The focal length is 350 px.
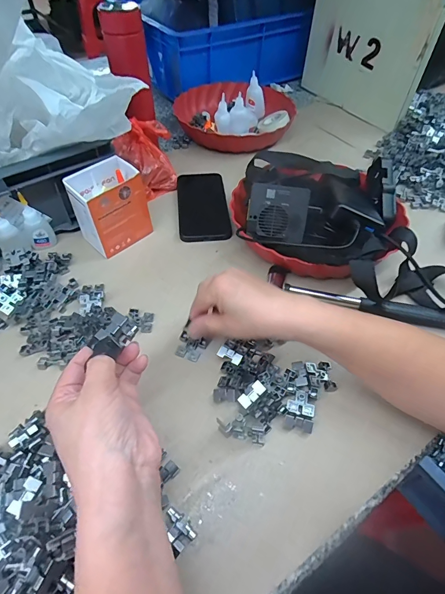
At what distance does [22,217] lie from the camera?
1.536 feet

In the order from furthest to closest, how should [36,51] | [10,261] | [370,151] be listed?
1. [370,151]
2. [10,261]
3. [36,51]

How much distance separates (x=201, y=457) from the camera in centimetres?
32.9

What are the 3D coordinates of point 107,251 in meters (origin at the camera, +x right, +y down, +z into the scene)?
(-0.163, -0.064, 0.491)

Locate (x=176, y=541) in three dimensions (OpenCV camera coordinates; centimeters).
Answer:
(-3.8, 20.0, 28.5)

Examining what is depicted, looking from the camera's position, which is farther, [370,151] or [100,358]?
[370,151]

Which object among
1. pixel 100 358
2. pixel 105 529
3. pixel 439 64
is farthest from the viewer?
pixel 439 64

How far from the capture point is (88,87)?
438 millimetres

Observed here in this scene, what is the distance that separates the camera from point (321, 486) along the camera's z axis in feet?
1.041

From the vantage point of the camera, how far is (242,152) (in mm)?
671

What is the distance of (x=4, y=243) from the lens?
0.472 meters

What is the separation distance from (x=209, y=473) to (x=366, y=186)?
0.467 metres

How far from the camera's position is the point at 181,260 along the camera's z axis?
1.639ft

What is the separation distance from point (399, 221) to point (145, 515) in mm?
475

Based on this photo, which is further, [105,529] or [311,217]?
[311,217]

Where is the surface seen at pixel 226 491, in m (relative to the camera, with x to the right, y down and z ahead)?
(0.004, 0.175, 0.313)

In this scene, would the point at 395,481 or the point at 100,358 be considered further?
the point at 395,481

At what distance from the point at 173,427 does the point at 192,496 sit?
0.066 meters

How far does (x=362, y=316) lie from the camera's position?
0.328 m

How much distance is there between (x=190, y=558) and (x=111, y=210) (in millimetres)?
388

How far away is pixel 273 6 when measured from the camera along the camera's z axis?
816 mm

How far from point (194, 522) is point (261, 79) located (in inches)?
38.72

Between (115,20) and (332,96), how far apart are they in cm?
52.4
